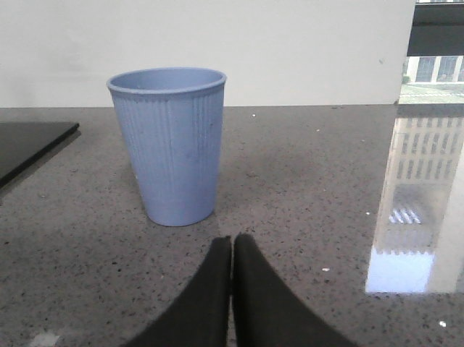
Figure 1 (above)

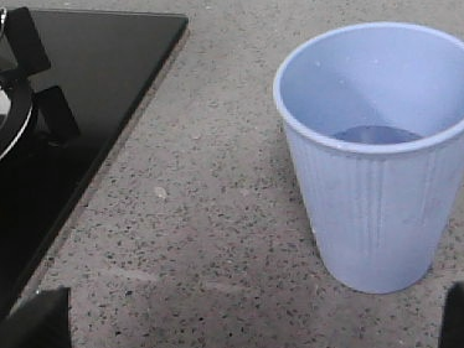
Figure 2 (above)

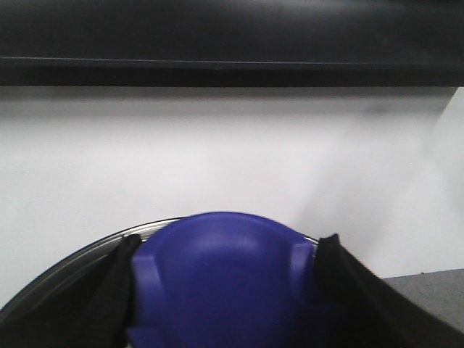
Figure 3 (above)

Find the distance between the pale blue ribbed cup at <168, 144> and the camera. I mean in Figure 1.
Around 23.4 cm.
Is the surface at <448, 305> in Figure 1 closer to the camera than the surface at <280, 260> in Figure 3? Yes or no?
No.
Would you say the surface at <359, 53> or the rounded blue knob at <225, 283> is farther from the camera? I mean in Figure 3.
The surface at <359, 53>.
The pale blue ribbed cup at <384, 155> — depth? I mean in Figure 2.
Around 20.7 cm.
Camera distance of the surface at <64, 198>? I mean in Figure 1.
Around 31.7 cm.
